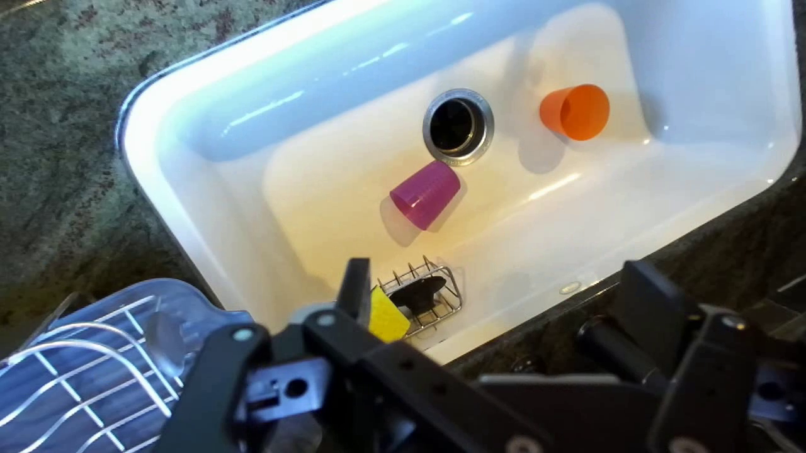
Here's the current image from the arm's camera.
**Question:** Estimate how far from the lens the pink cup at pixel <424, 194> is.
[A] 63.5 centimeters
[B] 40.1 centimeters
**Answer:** A

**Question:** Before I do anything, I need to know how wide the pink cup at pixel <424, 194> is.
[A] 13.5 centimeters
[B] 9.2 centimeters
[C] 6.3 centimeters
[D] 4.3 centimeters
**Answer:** B

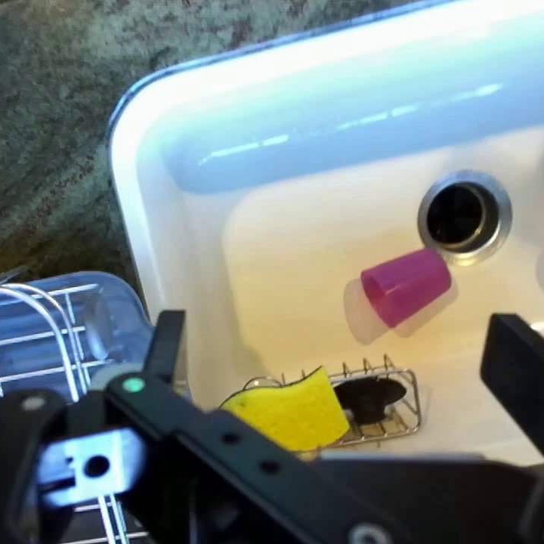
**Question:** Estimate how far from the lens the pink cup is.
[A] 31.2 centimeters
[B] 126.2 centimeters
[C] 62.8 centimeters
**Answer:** C

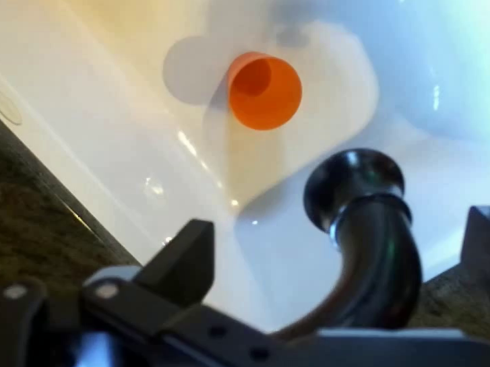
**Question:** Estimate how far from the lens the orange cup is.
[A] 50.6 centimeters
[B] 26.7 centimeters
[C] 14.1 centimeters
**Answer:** A

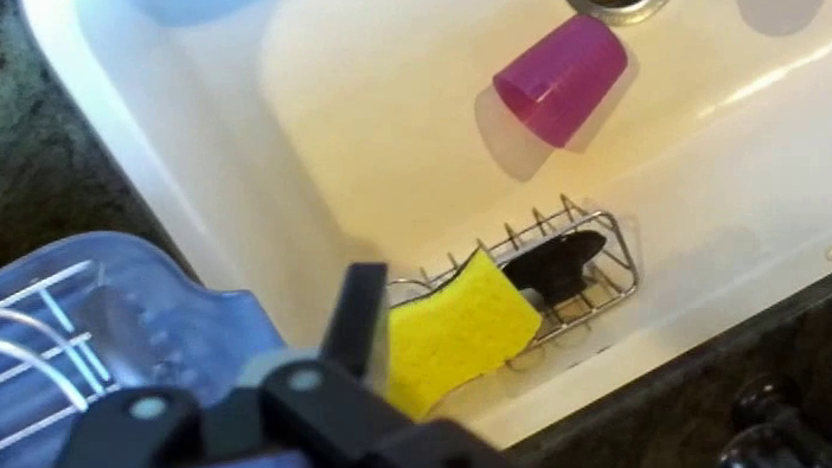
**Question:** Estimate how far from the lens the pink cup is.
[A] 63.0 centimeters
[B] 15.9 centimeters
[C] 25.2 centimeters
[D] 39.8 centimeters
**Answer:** A

